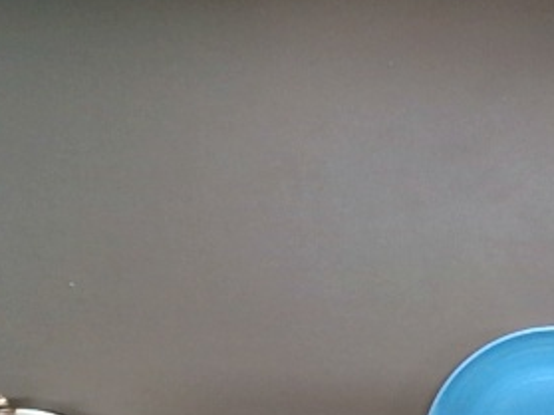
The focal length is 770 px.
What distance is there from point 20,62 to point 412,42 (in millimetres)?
299

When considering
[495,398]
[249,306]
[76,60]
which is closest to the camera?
[495,398]

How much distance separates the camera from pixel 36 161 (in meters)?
0.64

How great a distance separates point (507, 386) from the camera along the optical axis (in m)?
0.54

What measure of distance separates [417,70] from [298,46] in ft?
0.30

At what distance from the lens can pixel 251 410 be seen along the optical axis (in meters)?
0.59

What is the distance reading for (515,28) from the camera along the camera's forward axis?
0.58 metres

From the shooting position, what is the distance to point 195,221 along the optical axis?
0.61m

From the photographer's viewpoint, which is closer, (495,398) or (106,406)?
(495,398)

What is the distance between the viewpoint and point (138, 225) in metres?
0.62

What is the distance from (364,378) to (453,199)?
152 millimetres

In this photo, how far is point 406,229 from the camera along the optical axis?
0.58 meters

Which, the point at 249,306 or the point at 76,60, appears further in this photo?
the point at 76,60

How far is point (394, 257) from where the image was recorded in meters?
0.58

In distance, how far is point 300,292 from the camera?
0.59m

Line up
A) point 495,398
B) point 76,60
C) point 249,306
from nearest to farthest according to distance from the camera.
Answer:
1. point 495,398
2. point 249,306
3. point 76,60

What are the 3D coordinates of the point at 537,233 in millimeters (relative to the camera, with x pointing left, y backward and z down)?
(-194, -559, 18)

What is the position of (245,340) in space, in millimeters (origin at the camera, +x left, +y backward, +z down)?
(24, -597, 102)

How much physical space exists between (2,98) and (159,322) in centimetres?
20.9

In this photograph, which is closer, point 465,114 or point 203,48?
point 465,114

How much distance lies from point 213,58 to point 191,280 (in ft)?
0.56

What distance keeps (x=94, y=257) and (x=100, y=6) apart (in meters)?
0.19

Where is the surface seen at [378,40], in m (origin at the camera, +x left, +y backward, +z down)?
(-0.078, -0.598, -0.124)
